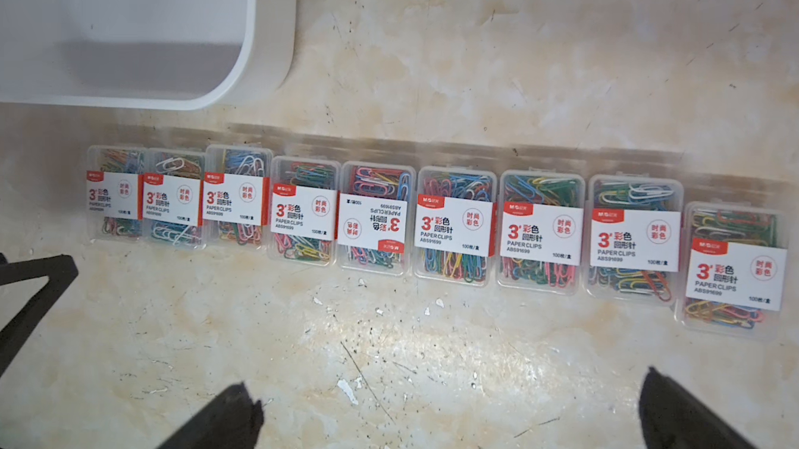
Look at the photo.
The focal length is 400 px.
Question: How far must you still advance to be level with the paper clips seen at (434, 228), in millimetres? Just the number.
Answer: 155

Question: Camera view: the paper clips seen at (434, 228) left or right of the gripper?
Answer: left

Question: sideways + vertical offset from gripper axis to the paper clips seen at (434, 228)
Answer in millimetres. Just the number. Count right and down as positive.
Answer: -11, 54

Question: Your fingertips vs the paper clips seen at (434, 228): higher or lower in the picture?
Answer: lower

